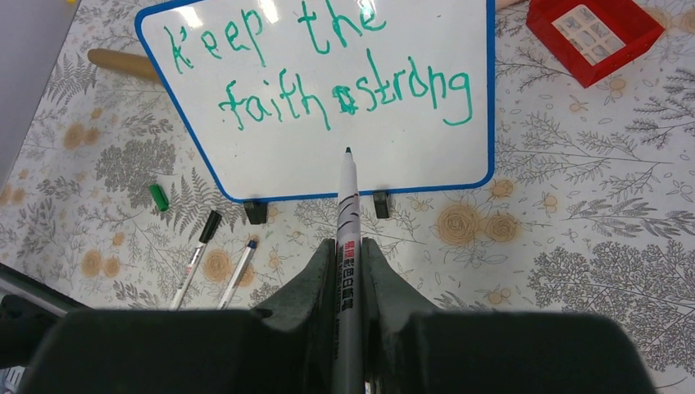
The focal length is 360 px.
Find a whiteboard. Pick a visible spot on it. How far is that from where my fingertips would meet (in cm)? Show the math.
Where the fingertips would meet: at (348, 244), depth ≈ 14.9 cm
Whiteboard: at (300, 80), depth ≈ 31.1 cm
Forward = object depth − fingertip depth = 31.1 − 14.9 = 16.2 cm
Right of the fingertips ≈ -4.3 cm
Down from the fingertips ≈ -12.4 cm
Distance = √(forward² + right² + down²) = √(16.2² + (-4.3)² + (-12.4)²) = 20.8 cm
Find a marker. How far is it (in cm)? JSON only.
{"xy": [213, 219], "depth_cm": 44.3}
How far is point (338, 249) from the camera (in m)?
0.125
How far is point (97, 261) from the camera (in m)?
0.500
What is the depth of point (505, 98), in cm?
36.9
